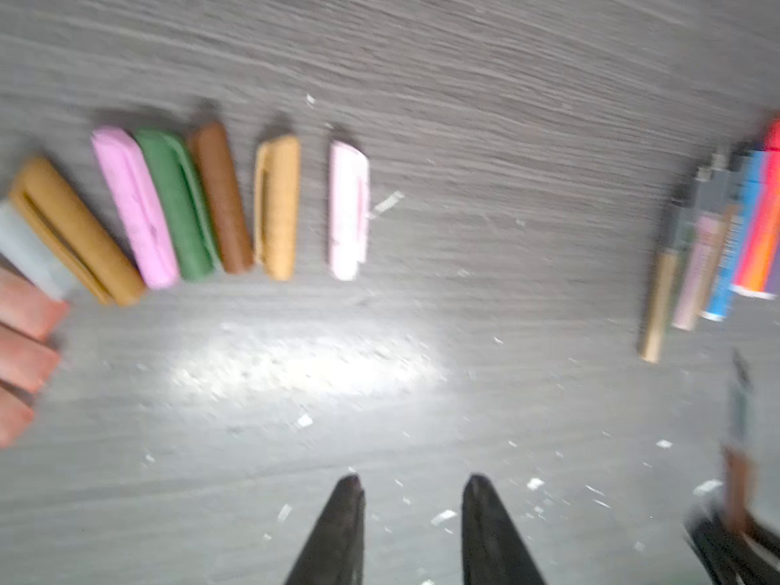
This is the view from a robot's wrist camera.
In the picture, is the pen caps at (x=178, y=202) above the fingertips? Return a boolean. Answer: true
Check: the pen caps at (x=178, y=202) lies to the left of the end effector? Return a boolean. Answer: true
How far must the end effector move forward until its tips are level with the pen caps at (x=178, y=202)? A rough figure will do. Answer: about 4 in
